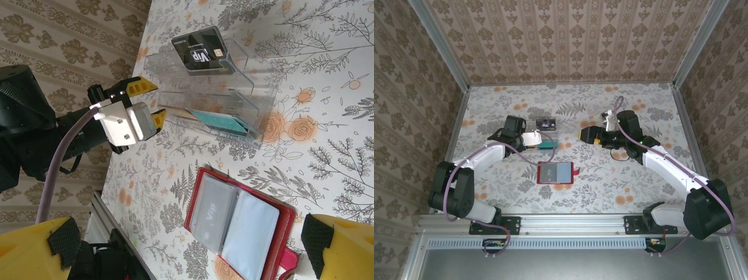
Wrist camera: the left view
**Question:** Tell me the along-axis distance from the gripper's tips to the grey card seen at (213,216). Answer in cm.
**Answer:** 17 cm

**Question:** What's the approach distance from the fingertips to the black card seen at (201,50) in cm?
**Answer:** 21 cm

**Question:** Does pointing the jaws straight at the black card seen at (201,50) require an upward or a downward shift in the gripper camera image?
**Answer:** up

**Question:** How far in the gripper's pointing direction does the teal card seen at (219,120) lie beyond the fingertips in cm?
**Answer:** 21 cm

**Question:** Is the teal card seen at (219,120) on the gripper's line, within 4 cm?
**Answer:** nope

